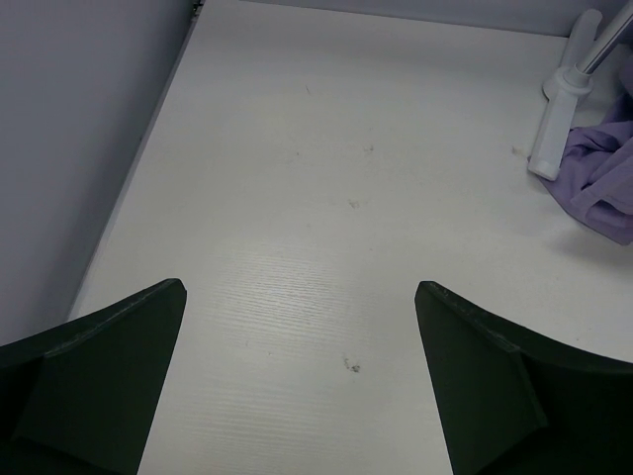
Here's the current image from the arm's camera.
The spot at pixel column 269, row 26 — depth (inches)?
about 23.9in

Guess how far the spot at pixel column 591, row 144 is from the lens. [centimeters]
about 49.0cm

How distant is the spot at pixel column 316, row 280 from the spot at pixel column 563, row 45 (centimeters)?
about 57.0cm

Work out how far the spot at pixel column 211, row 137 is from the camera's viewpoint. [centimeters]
about 50.0cm

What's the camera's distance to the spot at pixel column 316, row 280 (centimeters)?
about 41.5cm

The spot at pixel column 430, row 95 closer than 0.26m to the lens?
no

